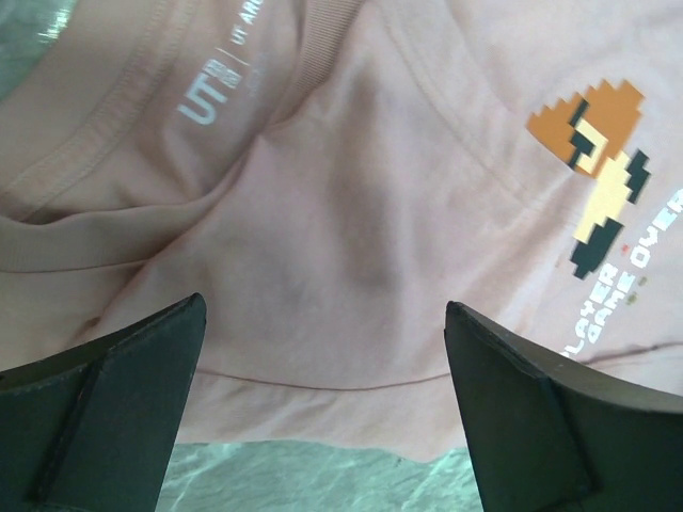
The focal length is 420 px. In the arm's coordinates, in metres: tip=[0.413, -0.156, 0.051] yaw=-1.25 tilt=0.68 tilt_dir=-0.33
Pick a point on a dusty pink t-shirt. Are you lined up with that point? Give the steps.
Dusty pink t-shirt: at (337, 170)
Where the gripper would land if lowered straight down: (289, 272)
Offset right in the picture ≈ 0.022 m
Offset up in the picture ≈ 0.043 m
Picture right, in the arm's axes = (cos(yaw), sin(yaw)) = (cos(-1.25), sin(-1.25)) = (0.315, -0.949)
Picture up, in the arm's axes = (-sin(yaw), cos(yaw)) = (0.949, 0.315)
Move = offset right · picture right + offset up · picture up = 0.022 · (0.315, -0.949) + 0.043 · (0.949, 0.315) = (0.048, -0.007) m
Goal = tip + move = (0.413, -0.156) + (0.048, -0.007) = (0.461, -0.163) m
Distance to move = √(0.048² + (-0.007)²) = 0.049 m
Lined up (within 0.02 m)? 0.049 ≥ 0.02, so no
